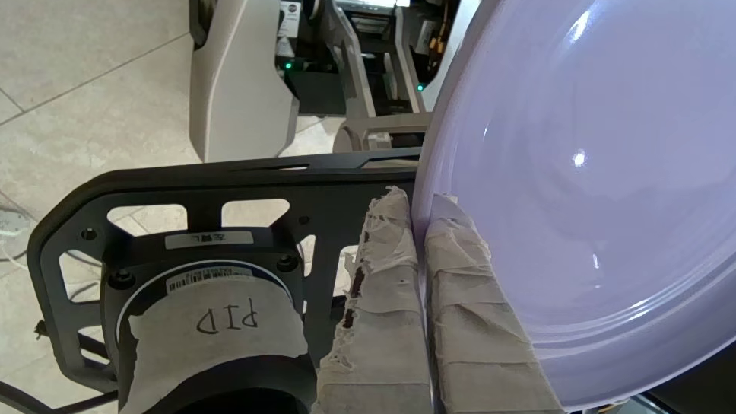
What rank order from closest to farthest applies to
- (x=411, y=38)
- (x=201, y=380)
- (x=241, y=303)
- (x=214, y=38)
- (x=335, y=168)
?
(x=201, y=380), (x=241, y=303), (x=335, y=168), (x=214, y=38), (x=411, y=38)

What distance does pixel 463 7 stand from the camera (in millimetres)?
928

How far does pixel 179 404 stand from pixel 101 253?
0.095 metres

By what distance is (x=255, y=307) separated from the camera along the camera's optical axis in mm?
217

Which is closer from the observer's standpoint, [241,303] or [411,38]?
[241,303]

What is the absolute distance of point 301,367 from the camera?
20.5cm

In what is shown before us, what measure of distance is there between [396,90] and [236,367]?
0.708 metres

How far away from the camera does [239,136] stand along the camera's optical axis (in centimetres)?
92.8

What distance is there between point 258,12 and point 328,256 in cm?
64.2

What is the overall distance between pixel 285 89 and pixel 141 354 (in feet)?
2.481

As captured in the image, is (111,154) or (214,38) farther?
(111,154)

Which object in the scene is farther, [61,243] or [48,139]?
[48,139]

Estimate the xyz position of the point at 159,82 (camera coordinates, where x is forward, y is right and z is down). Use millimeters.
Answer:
(1061, -438, -261)

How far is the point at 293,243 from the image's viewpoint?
10.49 inches

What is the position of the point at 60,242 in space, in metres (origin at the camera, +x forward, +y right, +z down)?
(0.224, -0.139, 0.016)

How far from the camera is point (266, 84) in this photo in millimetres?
885

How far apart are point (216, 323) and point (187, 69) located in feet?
3.194

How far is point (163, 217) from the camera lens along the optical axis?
1.254m

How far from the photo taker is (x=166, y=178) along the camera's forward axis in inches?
9.21

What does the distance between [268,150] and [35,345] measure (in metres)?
1.005

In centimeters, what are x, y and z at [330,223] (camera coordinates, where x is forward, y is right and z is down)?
(26.6, -2.0, 0.9)

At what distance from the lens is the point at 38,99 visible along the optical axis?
1008 mm

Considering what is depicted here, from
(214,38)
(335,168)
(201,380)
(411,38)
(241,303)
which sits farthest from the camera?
(411,38)
